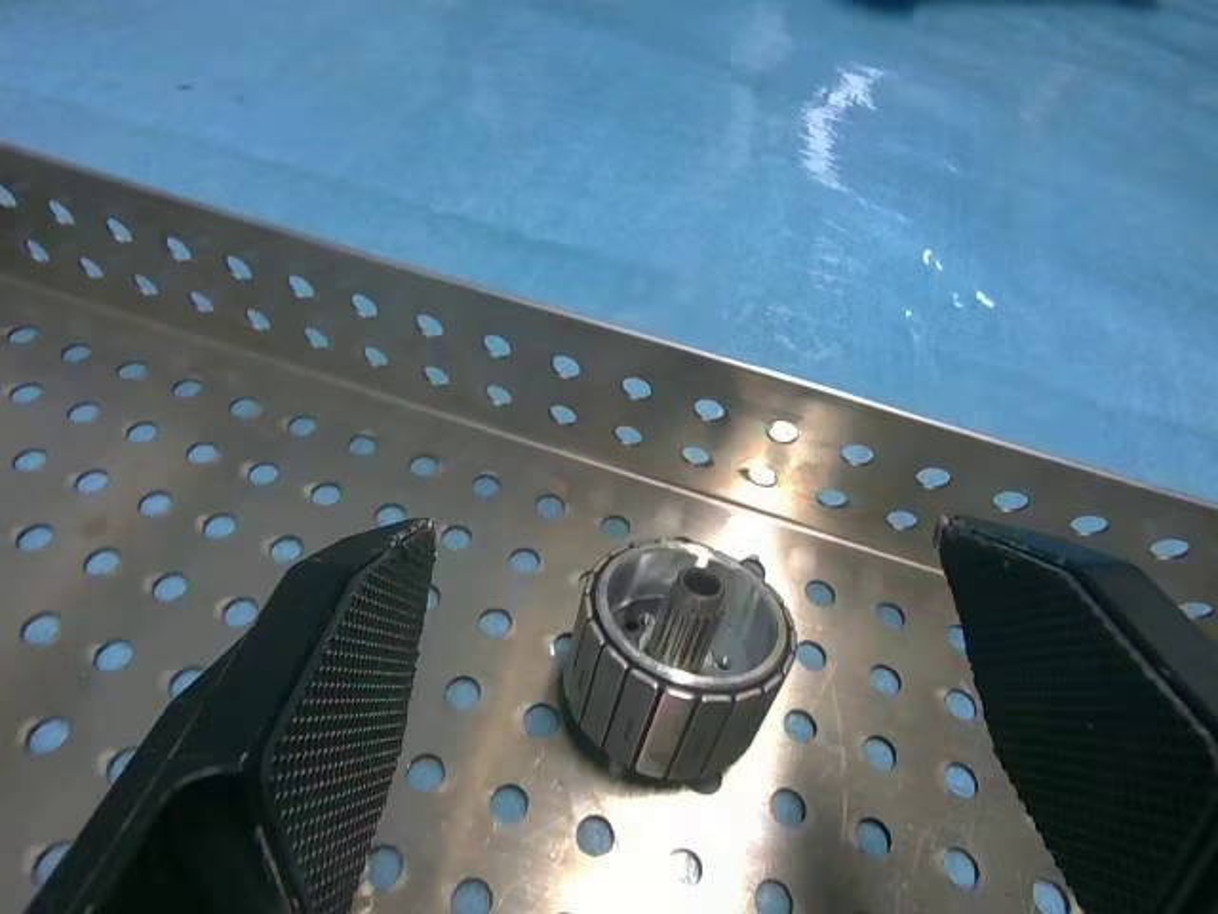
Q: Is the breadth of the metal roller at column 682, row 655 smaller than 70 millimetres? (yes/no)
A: yes
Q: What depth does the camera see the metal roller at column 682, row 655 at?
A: From the viewpoint of this photo, the metal roller at column 682, row 655 is 0.111 metres away.
